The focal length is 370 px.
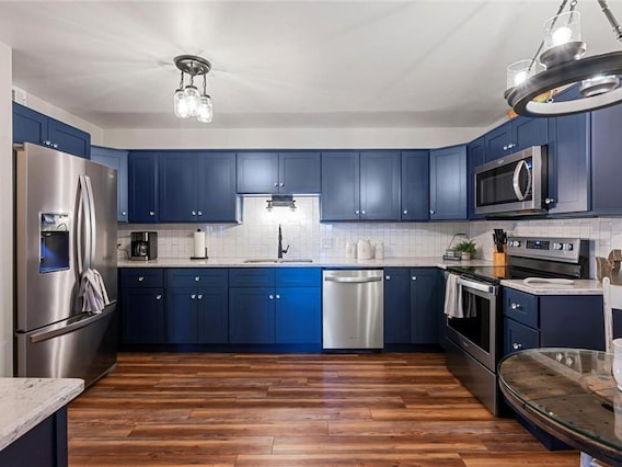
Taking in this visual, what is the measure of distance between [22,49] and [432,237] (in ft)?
12.9

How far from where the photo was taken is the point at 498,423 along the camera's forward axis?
2.32 m

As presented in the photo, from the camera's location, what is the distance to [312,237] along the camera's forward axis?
4286mm

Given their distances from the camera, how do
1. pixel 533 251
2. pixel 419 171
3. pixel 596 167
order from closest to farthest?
pixel 596 167
pixel 533 251
pixel 419 171

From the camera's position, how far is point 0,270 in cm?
226

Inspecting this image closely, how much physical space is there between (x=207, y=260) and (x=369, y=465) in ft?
8.86

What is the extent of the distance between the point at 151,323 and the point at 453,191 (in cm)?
333

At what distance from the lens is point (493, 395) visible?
2.42m

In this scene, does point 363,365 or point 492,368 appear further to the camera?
point 363,365

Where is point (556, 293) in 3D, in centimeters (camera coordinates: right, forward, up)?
(140, 209, -34)

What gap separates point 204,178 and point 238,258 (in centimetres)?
97

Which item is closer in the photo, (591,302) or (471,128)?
(591,302)

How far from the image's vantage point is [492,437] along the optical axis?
216 centimetres

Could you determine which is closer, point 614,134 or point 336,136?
point 614,134

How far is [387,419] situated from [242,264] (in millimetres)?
1967

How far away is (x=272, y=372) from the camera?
323 cm

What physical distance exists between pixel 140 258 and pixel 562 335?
387 cm

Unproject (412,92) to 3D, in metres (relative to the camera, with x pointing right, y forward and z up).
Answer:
(0.85, 3.11, 1.18)

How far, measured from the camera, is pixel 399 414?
2.44 metres

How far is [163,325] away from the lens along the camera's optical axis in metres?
3.72

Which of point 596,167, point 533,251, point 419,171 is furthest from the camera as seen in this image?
point 419,171

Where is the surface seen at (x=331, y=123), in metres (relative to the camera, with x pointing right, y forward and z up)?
(0.22, 4.02, 1.19)

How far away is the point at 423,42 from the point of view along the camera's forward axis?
2.26 meters
